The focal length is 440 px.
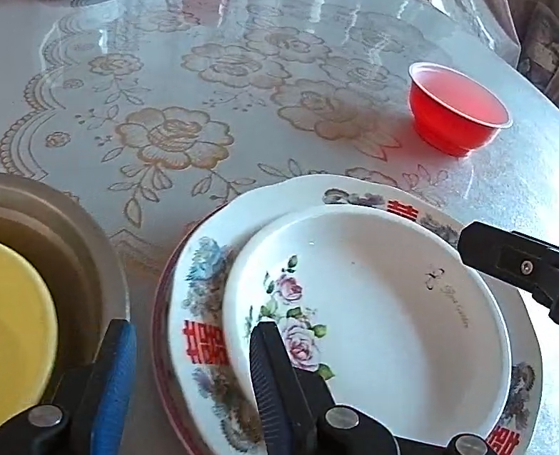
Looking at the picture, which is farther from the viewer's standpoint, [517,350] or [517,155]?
[517,155]

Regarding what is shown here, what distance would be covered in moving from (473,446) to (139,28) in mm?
533

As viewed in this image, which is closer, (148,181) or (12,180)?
(12,180)

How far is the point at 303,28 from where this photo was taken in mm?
566

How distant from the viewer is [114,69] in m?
0.39

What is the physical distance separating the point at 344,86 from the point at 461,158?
0.477 feet

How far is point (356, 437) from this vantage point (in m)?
0.07

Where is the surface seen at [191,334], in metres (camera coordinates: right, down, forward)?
(-0.035, 0.044, 0.175)

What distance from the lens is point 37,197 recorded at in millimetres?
189

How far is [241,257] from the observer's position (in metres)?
0.21

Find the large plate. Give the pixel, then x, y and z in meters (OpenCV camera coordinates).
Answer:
[193, 289], at (-0.037, 0.028, 0.191)

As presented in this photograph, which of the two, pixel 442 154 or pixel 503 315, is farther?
pixel 442 154

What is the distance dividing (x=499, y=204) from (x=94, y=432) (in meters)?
0.38

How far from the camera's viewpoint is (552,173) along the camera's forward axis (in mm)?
439

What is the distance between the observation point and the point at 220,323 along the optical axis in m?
0.19

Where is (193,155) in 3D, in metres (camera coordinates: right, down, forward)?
(-0.063, -0.054, 0.319)

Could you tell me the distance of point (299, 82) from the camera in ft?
1.44

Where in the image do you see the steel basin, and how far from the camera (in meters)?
(80,233), 0.181 meters

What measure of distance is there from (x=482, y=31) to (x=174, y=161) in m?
1.99
